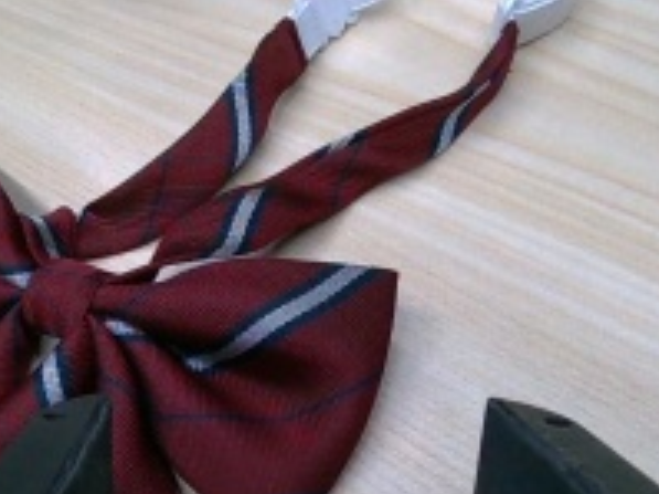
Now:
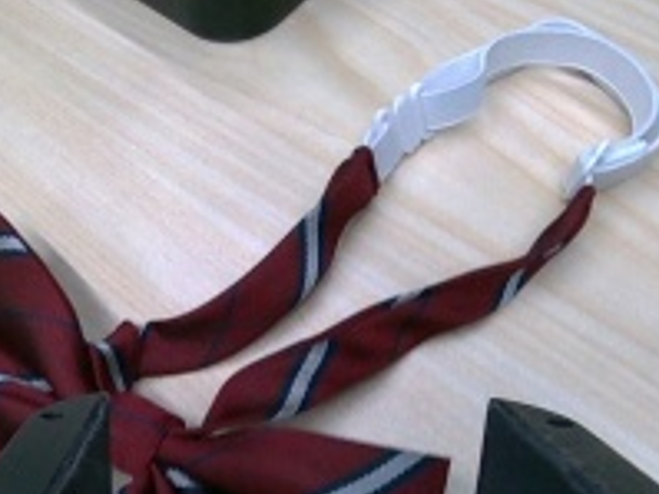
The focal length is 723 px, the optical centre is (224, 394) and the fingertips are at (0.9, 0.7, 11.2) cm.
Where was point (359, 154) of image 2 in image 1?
[282, 25]
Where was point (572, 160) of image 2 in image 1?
[492, 17]
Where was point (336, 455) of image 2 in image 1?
[277, 275]
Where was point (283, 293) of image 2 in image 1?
[216, 158]
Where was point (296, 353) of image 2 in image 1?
[231, 198]
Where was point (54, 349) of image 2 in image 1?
out of view
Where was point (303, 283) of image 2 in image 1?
[235, 148]
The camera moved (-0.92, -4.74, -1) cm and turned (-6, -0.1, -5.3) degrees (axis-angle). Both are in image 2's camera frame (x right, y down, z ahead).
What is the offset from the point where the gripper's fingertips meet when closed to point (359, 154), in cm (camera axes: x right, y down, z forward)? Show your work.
Same point in image 1: (282, 25)
Lens distortion: small
Corrected for the turn = (282, 25) rotated by (6, 0.1, 5.3) degrees = (326, -69)
Disparity in y = -69 - 154 = -223 px
Pixels from centre = -69 - 394 = -463 px
Depth = (focal length × move down - pixels from centre × move ahead) / disparity = (723 × (-4.74) - (-463) × (-1)) / (-223) = (-3427.02 - 463) / (-223) = -3890.02 / (-223) = 17.4 cm
Right of the camera = (x - centre x) × depth / focal length = (359 - 224) × 17.4 / 723 = 3.2 cm
Down from the camera = (y - centre y) × depth / focal length = (154 - 394) × 17.4 / 723 = -5.8 cm
From the fingertips = (right, down, depth) - fingertips = (3.2, -5.8, 17.4) - (0.9, 0.7, 11.2) = (2.3, -6.5, 6.2) cm
Is that point where the fingertips would close? no
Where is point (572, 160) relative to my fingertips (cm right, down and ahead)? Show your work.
Same point in image 1: (492, 17)
Lens distortion: small
Corrected for the turn = (492, 17) rotated by (6, 0.1, 5.3) degrees = (549, -56)
Disparity in y = -56 - 160 = -216 px
Pixels from centre = -56 - 394 = -450 px
Depth = (focal length × move down - pixels from centre × move ahead) / disparity = (723 × (-4.74) - (-450) × (-1)) / (-216) = (-3427.02 - 450) / (-216) = -3877.02 / (-216) = 17.9 cm
Right of the camera ≈ 8.8 cm
Down from the camera ≈ -5.9 cm
From the fingertips = (right, down, depth) - fingertips = (8.8, -5.9, 17.9) - (0.9, 0.7, 11.2) = (7.9, -6.6, 6.7) cm
Is that point where the fingertips would close? no
